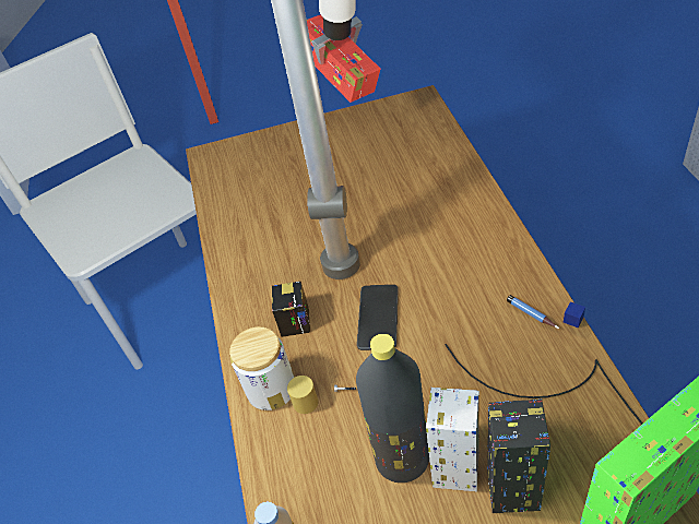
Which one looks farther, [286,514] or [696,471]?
[286,514]

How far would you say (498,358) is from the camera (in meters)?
1.206

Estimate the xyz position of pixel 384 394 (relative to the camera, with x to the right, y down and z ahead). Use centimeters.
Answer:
(4.7, 17.4, 90.4)

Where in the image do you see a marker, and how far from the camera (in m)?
(530,310), 1.249 m

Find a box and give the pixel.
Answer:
(663, 456)

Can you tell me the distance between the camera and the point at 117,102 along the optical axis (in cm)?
214.5

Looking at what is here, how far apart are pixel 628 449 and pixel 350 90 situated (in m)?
0.953

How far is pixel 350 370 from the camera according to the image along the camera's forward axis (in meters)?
1.234

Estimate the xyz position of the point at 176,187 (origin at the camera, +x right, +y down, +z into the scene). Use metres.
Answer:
(-0.519, -0.225, 2.117)

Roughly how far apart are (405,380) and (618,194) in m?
1.866

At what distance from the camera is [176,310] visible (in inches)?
94.53

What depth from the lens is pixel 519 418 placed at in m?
0.899

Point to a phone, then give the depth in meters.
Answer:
(377, 313), 1.302 meters

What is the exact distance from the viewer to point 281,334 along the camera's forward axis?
4.266 ft

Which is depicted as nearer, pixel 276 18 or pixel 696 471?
pixel 696 471

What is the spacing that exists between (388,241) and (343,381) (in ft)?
1.131

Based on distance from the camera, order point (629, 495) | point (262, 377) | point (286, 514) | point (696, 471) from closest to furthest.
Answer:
1. point (629, 495)
2. point (696, 471)
3. point (286, 514)
4. point (262, 377)

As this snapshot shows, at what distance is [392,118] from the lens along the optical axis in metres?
1.724

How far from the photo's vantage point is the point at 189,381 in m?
2.192

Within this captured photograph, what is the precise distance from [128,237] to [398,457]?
1.250m
